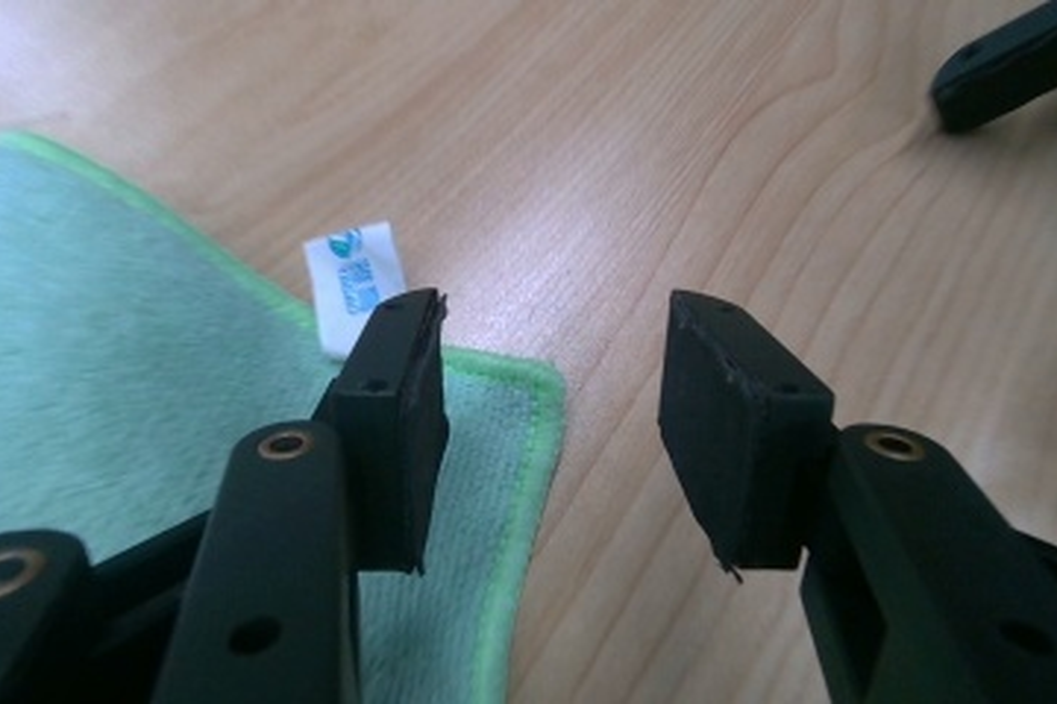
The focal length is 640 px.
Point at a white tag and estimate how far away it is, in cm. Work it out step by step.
Pixel: (350, 256)
Endpoints: (315, 300), (404, 282)
Size in pixels = sqrt((404 - 315)^2 + (300 - 282)^2) = 91 px
Physical size: about 2.1 cm
Depth = focal length * physical size / size in pixels = 640 * 2.1 / 91 = 14.8 cm
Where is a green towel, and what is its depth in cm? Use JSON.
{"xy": [101, 350], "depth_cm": 14.1}
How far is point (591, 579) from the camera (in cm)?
12.5
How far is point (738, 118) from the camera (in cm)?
17.0
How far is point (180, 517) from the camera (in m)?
0.13
